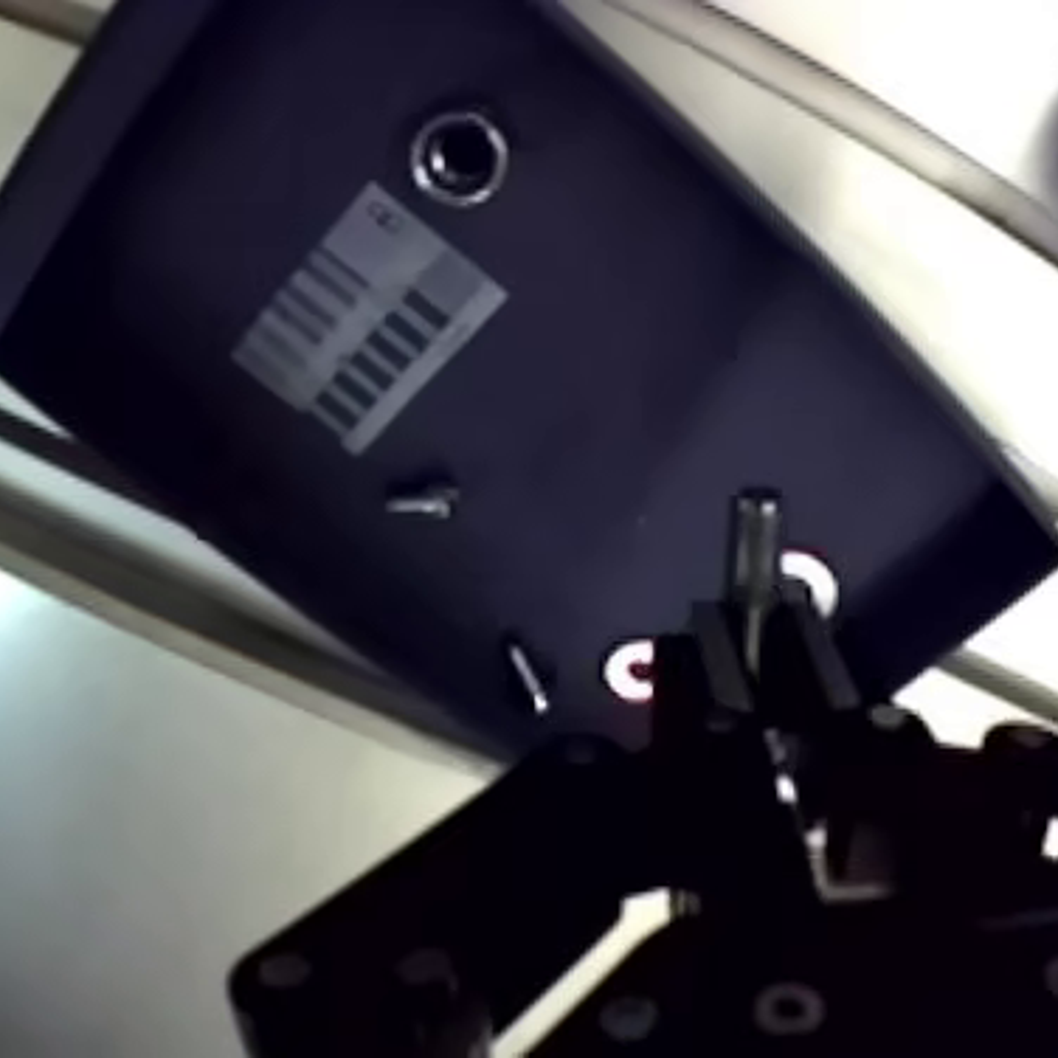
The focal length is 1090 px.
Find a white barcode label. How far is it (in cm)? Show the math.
Location: (367, 319)
Edges: (300, 267), (432, 377)
Apparent span = √((432 − 300)² + (377 − 267)²) = 172 px
Physical span ≈ 3.6 cm
Depth = focal length × physical span / apparent span = 1090 × 3.6 / 172 = 22.8 cm
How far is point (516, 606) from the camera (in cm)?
25.0
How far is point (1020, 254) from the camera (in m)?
0.207
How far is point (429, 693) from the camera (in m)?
0.238
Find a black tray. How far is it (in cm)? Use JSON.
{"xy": [642, 339], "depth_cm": 21.6}
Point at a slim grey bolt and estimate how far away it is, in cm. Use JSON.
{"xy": [755, 544], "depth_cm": 17.0}
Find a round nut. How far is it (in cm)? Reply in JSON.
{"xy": [468, 153], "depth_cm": 19.1}
